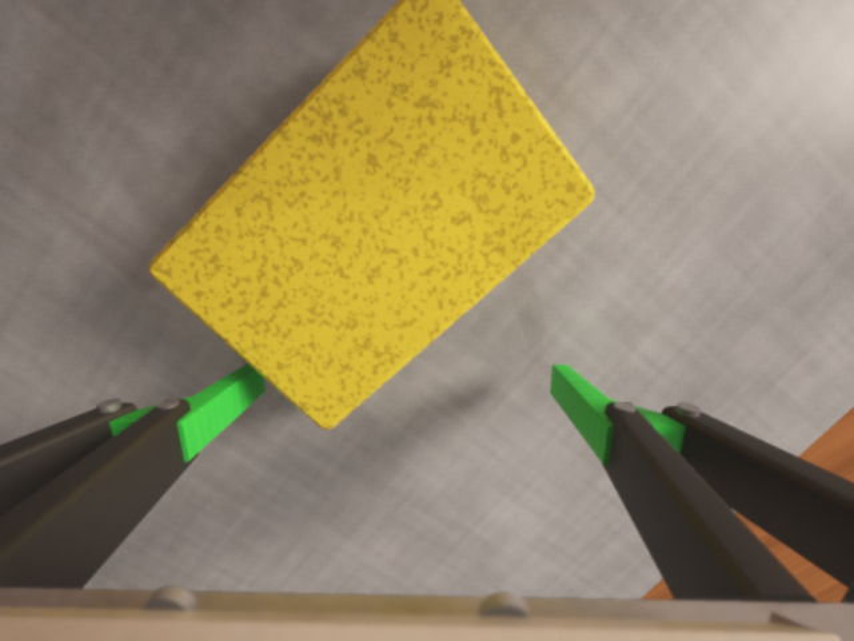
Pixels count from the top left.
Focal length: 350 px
What is the two-direction offset between the gripper axis and the sponge in cm? left by 0.5; up by 5.5
Work out how far left or right point (843, 95) is from the claw. Answer in cm. right by 14.5
What distance along the pointing axis separates the jaws from point (843, 95) in cm? Number only. 1.9
Tell me how much farther the gripper must advance to line up with point (643, 552). Answer in cm. Number only. 1.5
Please tell me if, in the camera image, the end effector must shift up or down to be aimed at point (843, 95). up
whats the distance gripper tips -> point (827, 255)
Answer in cm. Number only. 16.0
What's the camera depth reading for the sponge in cm? Number only. 9.0
Point (643, 552) — how much sideways and how much up or down to line up in cm? right by 10.4; down by 8.9
